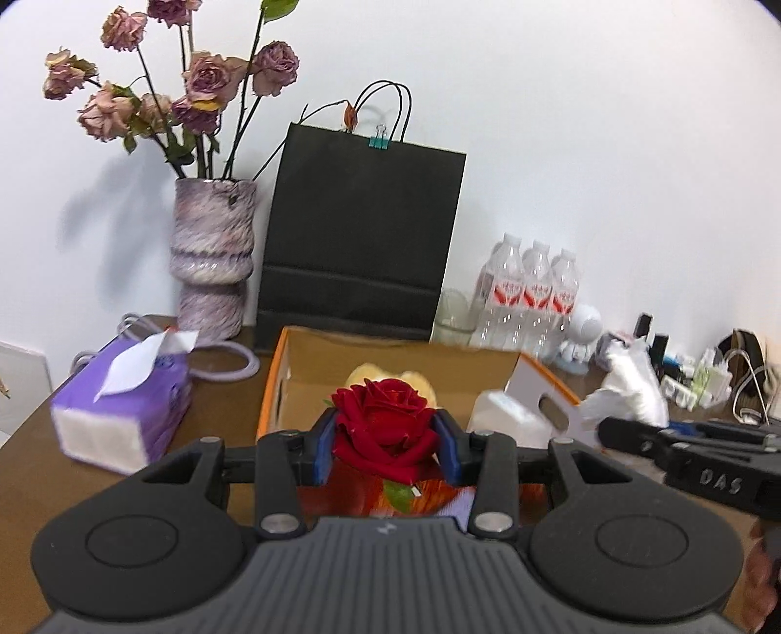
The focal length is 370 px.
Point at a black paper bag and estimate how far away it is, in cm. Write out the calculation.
Location: (361, 221)
Endpoints: (267, 235), (444, 266)
Apparent size = √((444 − 267)² + (266 − 235)²) = 180 px
Actual size ≈ 24.7 cm
Distance = focal length × actual size / apparent size = 370 × 24.7 / 180 = 50.8 cm
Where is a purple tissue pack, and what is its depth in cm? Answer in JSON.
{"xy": [117, 432], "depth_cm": 21.9}
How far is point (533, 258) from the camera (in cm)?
61.5
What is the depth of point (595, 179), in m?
0.600
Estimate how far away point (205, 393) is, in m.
0.383
